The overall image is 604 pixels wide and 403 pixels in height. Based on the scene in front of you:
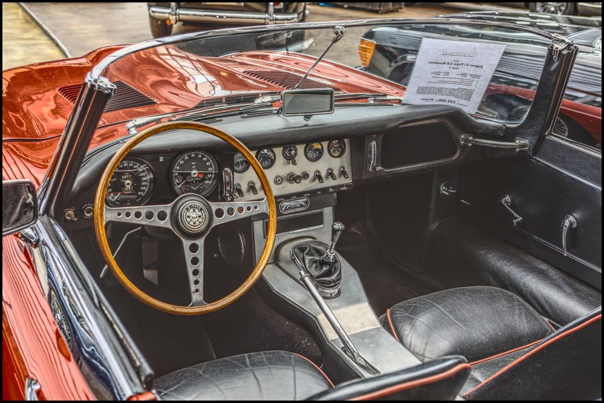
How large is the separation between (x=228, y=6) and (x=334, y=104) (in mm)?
4745

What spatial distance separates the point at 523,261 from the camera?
2.65m

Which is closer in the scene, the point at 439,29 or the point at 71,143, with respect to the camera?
the point at 71,143

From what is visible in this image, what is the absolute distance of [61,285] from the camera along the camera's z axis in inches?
56.0

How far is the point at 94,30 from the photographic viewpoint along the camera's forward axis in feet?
27.7

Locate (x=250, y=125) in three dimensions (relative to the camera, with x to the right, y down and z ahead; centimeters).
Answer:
(-21, -31, 223)

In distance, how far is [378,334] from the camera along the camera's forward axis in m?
2.22

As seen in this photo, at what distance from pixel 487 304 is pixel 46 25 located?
28.1 ft

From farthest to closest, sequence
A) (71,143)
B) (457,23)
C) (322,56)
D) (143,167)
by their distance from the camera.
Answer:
(457,23), (322,56), (143,167), (71,143)

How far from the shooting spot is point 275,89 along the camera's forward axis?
2447mm

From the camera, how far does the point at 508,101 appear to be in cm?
285

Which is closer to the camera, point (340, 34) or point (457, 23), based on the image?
point (340, 34)

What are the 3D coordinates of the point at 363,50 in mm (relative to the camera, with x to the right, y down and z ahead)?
(345, -851, 3102)

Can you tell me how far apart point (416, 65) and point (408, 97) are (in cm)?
16

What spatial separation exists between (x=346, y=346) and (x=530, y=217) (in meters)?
1.16

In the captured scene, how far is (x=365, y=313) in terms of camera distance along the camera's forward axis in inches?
92.7

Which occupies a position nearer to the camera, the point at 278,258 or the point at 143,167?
the point at 143,167

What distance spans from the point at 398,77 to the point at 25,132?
6.22 feet

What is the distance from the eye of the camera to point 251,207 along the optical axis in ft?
6.75

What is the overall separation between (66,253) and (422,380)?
1.00 metres

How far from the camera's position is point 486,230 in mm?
2951

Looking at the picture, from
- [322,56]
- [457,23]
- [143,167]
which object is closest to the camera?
[143,167]

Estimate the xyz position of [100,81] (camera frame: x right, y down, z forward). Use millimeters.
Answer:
(-548, -325, 1497)
